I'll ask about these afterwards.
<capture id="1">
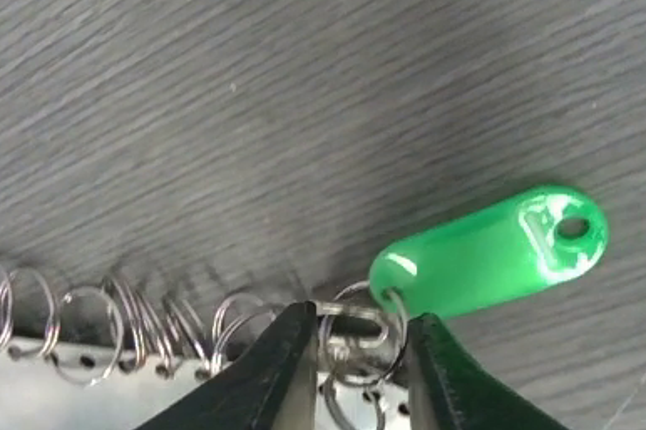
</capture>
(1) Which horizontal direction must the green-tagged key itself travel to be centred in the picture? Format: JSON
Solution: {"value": "left"}
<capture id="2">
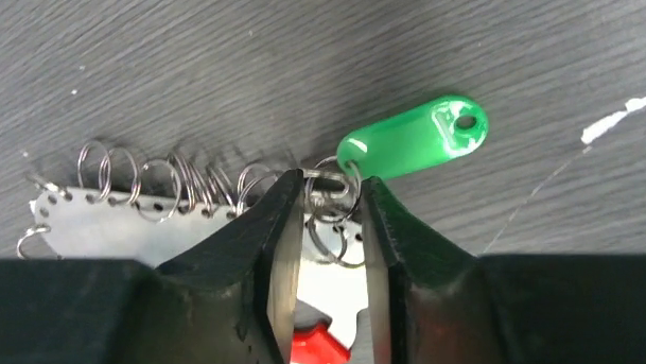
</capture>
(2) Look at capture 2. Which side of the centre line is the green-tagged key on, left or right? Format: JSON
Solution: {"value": "right"}
